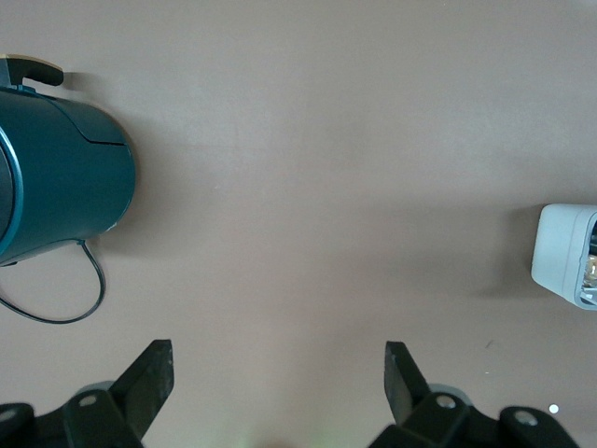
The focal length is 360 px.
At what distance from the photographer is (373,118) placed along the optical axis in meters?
0.596

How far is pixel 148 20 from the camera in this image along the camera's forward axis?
0.577 meters

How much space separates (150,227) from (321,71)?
39.5cm

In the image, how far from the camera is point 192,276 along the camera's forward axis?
2.134 ft

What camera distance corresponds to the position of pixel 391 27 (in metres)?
0.571

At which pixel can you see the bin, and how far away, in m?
(559, 250), 0.558 m

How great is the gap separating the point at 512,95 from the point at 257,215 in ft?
1.523

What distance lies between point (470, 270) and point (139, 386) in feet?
2.055

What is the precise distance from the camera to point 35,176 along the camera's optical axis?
0.396 m

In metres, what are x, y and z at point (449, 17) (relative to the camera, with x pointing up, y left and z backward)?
(0.333, -0.234, -0.567)

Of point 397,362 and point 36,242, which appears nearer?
point 397,362

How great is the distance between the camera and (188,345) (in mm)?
674

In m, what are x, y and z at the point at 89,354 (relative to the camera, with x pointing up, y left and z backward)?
(-0.240, 0.404, -0.682)

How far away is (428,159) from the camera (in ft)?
1.985

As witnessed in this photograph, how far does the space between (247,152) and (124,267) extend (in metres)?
0.305

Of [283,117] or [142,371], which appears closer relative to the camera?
[142,371]

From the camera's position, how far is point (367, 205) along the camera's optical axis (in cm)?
62.1

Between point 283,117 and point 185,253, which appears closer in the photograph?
point 283,117
